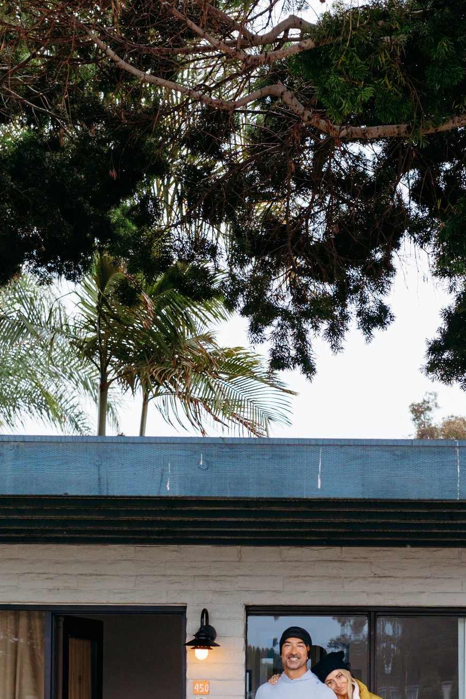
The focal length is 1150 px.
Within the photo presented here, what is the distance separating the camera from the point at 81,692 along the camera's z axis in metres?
8.19

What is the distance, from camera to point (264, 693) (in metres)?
6.32

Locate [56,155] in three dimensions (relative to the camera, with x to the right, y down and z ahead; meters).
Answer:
(-1.62, -1.79, 10.79)

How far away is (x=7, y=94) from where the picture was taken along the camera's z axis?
388 inches

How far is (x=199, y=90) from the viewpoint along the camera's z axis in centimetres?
846

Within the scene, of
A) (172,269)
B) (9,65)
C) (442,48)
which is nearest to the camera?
(442,48)

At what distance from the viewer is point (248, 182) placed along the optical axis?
401 inches

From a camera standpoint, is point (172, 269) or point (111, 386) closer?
point (172, 269)

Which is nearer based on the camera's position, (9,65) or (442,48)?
(442,48)

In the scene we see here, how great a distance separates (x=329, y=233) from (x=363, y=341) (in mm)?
1471

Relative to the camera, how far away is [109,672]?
11.8m

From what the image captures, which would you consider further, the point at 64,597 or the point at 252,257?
the point at 252,257

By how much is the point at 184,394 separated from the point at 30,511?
237 inches

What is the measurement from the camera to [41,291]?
14716 mm

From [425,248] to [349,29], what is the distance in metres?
3.83

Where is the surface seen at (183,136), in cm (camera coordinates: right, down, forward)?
(-43, -187, 1023)

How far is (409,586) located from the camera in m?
7.43

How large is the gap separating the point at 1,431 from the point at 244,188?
1136 centimetres

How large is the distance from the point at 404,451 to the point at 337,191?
4918 mm

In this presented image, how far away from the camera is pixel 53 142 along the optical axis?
1078cm

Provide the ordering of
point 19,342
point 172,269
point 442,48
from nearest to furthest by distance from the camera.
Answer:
point 442,48, point 172,269, point 19,342

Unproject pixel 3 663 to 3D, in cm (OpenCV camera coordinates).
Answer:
(-152, 208, 765)

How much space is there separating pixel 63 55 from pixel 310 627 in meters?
4.74
